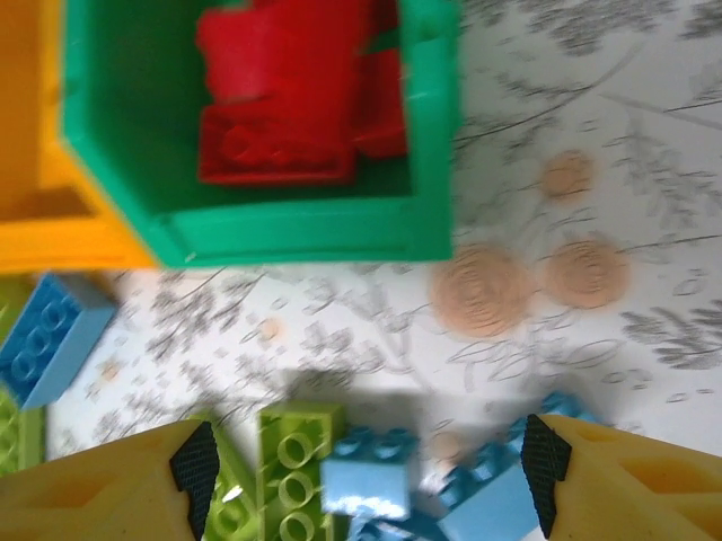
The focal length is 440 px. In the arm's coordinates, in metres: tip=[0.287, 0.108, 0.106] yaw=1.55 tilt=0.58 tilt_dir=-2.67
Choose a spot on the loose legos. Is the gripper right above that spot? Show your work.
Loose legos: pixel (297, 473)
Spot straight below the gripper: (434, 369)
Gap right in the picture ≈ -0.054 m
Gap up in the picture ≈ -0.041 m
Picture right, in the arm's axes = (cos(yaw), sin(yaw)) = (cos(1.55), sin(1.55)) = (0.021, 1.000)
Picture up, in the arm's axes = (-sin(yaw), cos(yaw)) = (-1.000, 0.021)
Move = gap right × picture right + gap up × picture up = -0.054 × (0.021, 1.000) + (-0.041) × (-1.000, 0.021) = (0.040, -0.055) m
New position = tip + move = (0.287, 0.108) + (0.040, -0.055) = (0.327, 0.053) m
Distance to move = √(0.040² + (-0.055)²) = 0.068 m
Lined up (within 0.02 m)? 0.068 ≥ 0.02, so no
